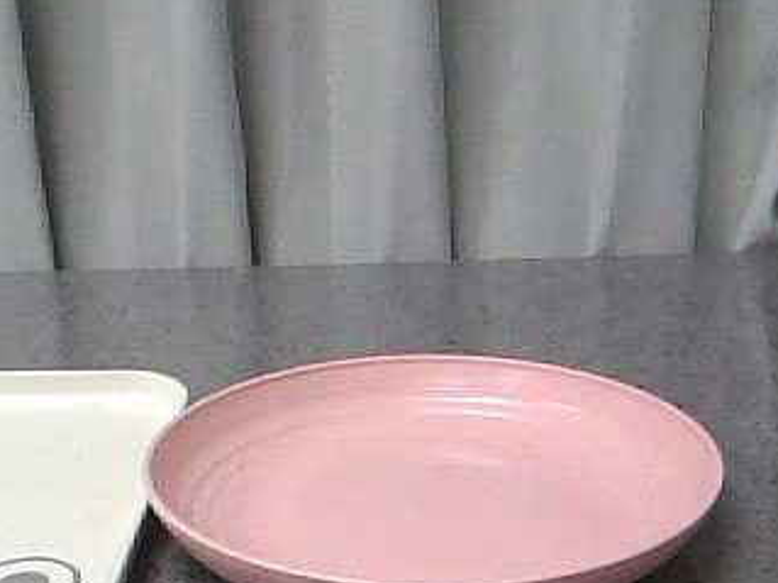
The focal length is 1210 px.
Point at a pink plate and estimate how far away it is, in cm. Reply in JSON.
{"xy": [413, 491], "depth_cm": 44.1}
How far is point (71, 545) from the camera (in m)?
0.41
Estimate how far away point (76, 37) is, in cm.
73.4
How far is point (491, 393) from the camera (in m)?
0.50
